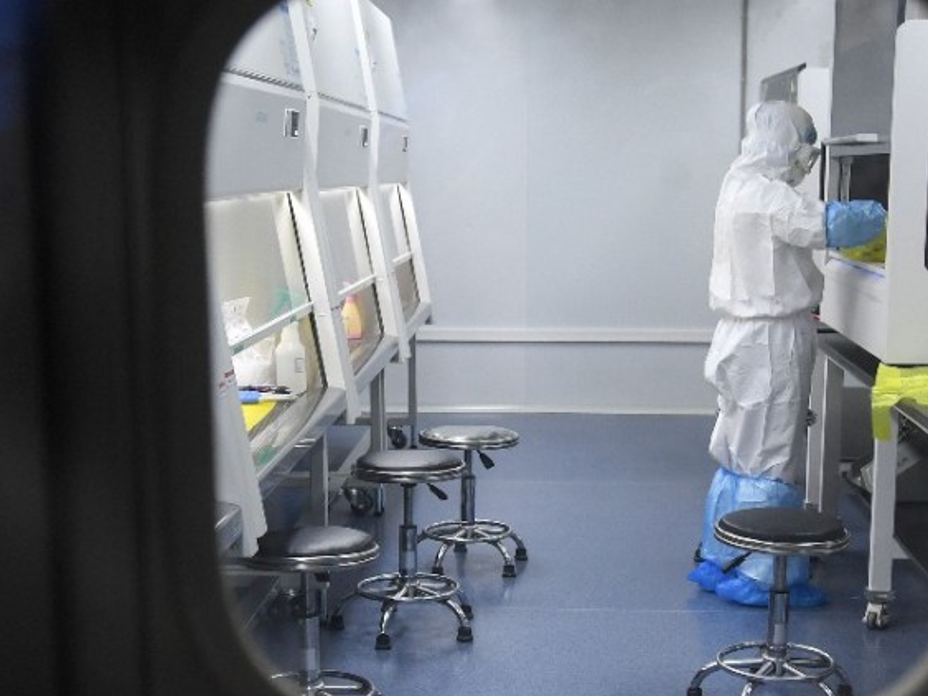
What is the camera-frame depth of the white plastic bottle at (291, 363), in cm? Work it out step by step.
Edge pixels: (289, 324), (294, 395)
Real size across the view ≈ 18.5 cm
Size in pixels = √((294 - 289)² + (395 - 324)²) = 71 px
Focal length ≈ 1310 px
Depth = focal length · real size / size in pixels = 1310 · 18.5 / 71 = 341.3 cm
